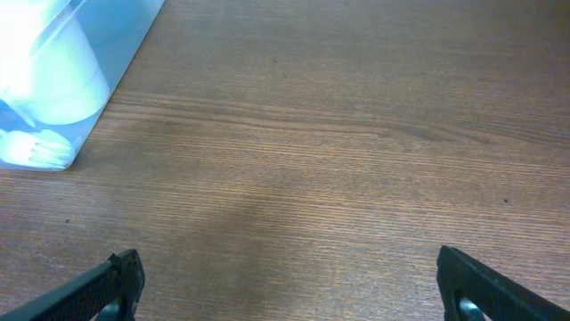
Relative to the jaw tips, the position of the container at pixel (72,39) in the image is higher.
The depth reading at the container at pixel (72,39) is 213 millimeters.
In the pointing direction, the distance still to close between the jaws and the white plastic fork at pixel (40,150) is 122 millimeters.
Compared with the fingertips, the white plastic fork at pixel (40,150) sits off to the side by 180 millimeters to the left.
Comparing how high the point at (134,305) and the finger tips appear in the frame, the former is lower.
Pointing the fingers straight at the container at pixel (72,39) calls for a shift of 158 millimeters to the left and 64 millimeters up.
